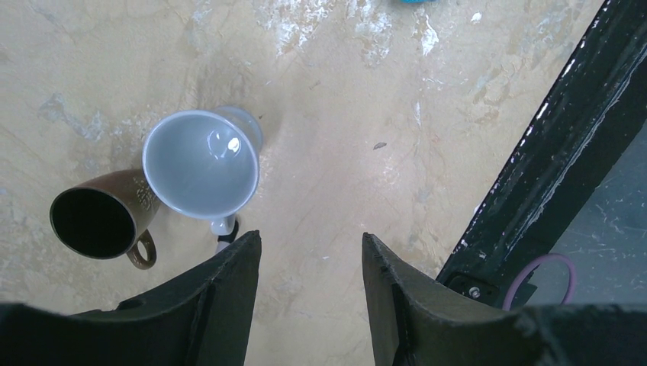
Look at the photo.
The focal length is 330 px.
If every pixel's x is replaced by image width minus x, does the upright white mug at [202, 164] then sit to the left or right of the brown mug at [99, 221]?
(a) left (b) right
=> (a)
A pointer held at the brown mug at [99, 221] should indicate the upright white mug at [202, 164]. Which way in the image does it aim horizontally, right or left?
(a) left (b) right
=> (b)
